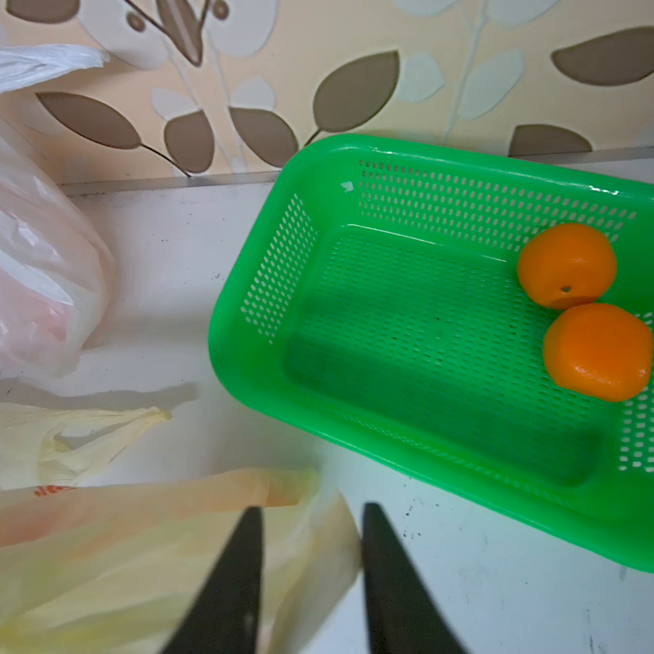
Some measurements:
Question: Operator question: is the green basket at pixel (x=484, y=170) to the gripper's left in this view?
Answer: nope

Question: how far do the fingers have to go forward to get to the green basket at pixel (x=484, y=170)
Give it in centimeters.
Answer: 29.3 centimeters

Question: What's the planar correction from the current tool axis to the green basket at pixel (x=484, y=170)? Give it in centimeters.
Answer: right by 15.6 centimeters, up by 5.3 centimeters

